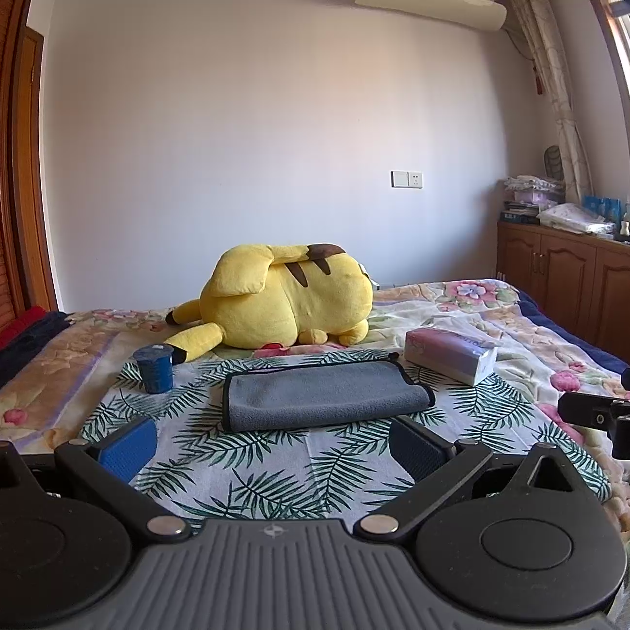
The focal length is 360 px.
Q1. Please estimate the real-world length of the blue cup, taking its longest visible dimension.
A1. 0.078 m

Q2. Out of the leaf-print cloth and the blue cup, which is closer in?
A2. the leaf-print cloth

